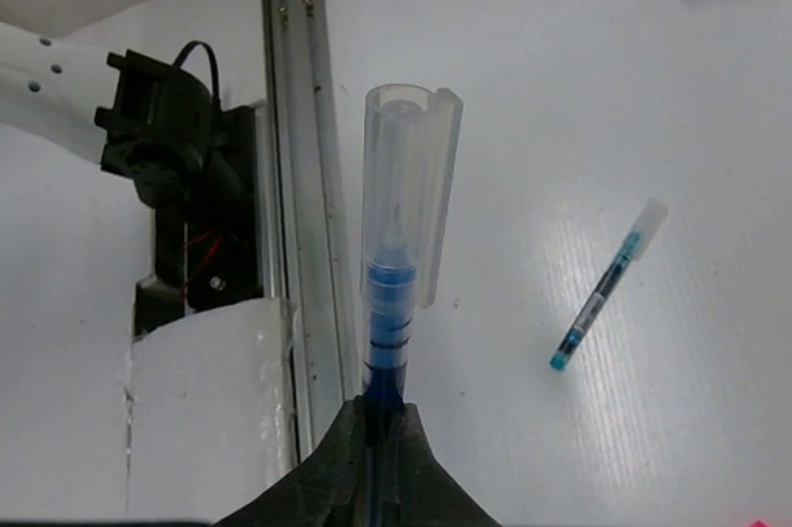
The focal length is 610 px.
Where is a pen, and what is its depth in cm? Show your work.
Pixel: (651, 217)
Opposite edges: (554, 368), (660, 204)
Size in pixels = √((660 − 554)² + (368 − 204)²) = 195 px
True size ≈ 14.2 cm
Distance = focal length × true size / size in pixels = 610 × 14.2 / 195 = 44.4 cm
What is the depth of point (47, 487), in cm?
52.2
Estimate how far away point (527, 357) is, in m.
0.430
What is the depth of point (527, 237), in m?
0.458
